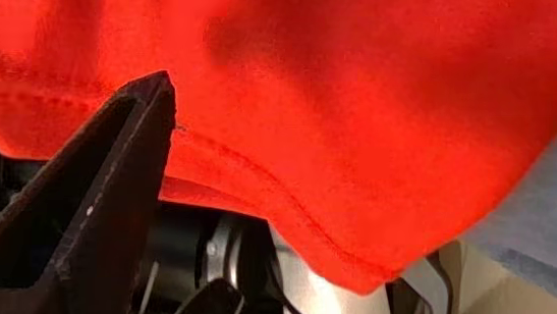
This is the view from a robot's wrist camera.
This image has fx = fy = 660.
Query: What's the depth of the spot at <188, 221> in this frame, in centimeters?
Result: Approximately 65.8 centimeters.
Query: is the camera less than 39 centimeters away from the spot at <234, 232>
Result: Nope
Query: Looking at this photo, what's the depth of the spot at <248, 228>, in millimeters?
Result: It's 642 millimeters away.
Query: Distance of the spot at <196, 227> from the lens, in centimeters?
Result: Roughly 65.8 centimeters.
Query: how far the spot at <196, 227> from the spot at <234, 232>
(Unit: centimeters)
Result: My estimate is 3.9 centimeters.
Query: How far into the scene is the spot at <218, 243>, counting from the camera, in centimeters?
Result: Roughly 65.7 centimeters.
